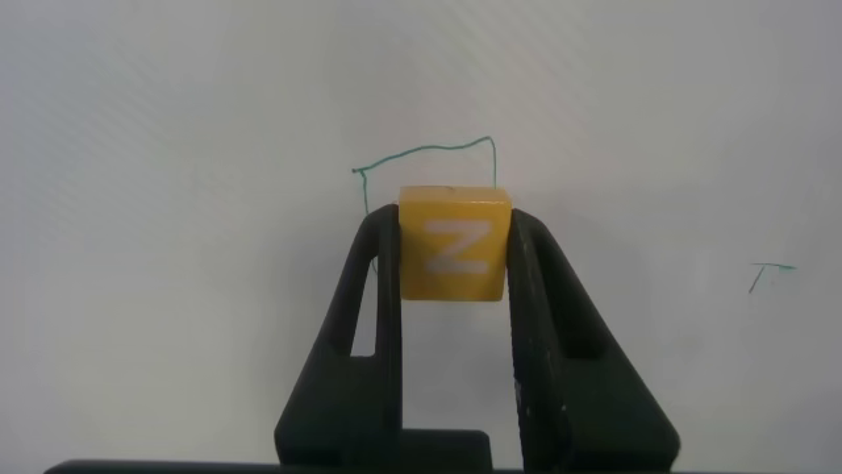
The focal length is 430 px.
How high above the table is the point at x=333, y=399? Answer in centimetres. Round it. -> ~9 cm
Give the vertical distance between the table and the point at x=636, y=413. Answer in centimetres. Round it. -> ~10 cm
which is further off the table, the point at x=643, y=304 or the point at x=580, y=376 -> The point at x=580, y=376
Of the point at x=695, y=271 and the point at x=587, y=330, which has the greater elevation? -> The point at x=587, y=330
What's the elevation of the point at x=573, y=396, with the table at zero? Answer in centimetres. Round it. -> ~10 cm
